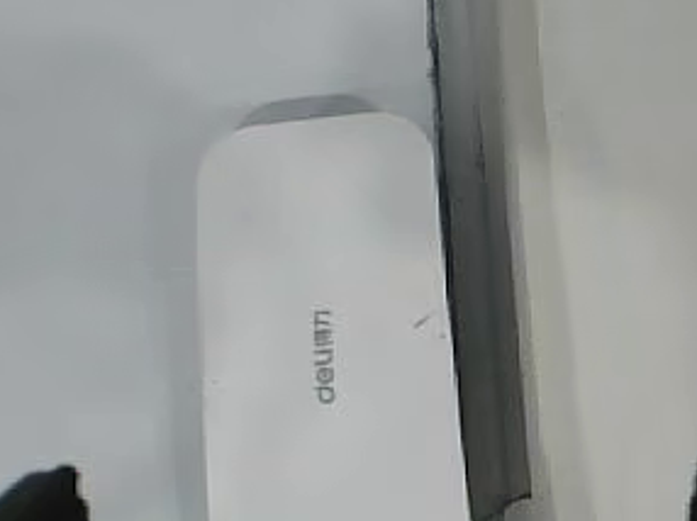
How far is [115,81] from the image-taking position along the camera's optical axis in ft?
1.12

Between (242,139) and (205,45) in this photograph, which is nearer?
(242,139)

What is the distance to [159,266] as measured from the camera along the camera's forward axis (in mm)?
325

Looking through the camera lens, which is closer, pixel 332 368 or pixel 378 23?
pixel 332 368

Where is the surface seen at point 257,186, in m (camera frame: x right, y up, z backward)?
(-0.023, 0.018, -0.299)

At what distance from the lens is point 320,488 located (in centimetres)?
27.2

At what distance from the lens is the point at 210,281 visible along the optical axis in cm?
29.2

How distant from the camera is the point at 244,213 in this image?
0.975 ft

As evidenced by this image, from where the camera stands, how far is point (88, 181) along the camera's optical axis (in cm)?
33.5

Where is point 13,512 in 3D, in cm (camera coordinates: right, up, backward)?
(-2.9, -2.2, -10.6)

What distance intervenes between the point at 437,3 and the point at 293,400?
0.13 meters

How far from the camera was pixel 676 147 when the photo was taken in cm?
32.4

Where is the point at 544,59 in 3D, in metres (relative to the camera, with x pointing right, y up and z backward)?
(0.055, 0.057, -0.336)

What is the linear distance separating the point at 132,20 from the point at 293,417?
135mm

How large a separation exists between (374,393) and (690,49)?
138 millimetres

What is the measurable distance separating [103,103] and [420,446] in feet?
0.46

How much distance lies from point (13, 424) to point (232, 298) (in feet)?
0.25

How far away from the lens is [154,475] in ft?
1.01

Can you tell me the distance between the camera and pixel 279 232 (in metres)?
0.29

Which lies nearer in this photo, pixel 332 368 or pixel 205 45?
pixel 332 368

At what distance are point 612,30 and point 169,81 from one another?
0.412 ft
